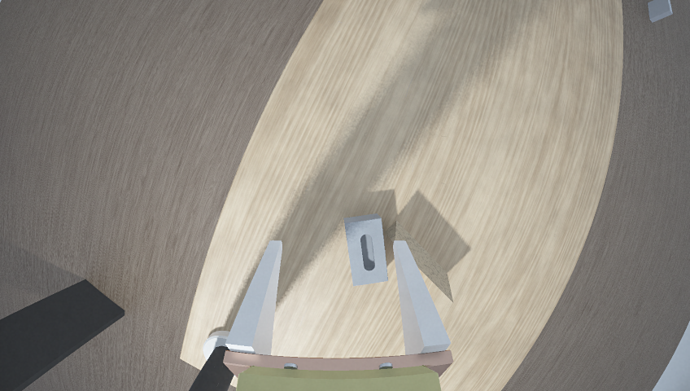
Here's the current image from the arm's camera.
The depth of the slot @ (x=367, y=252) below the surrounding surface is 0.5 inches.
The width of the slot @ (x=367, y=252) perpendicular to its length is 0.6 inches.
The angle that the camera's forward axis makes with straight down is 5°.
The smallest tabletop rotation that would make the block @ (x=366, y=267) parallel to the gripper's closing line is 82°.
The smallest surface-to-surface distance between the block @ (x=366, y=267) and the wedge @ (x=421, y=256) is 0.3 inches.
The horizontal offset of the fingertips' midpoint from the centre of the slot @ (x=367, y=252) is 3.0 inches.
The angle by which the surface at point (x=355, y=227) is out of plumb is 90°.
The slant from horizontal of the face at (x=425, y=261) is 72°.
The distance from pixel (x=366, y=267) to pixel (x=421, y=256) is 3.1 inches.
